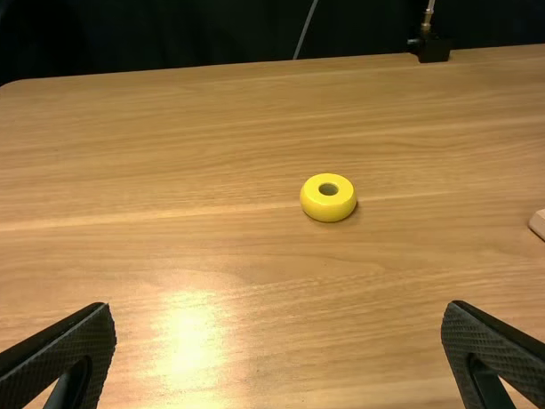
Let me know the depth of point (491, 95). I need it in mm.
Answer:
451 millimeters
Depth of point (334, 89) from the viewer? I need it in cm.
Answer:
48.3 centimeters
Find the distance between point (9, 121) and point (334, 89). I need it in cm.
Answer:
44.0 centimeters
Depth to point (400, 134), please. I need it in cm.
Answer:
39.2 centimeters
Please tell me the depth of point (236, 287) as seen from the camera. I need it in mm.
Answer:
251 millimeters
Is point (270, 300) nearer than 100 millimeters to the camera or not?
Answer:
No
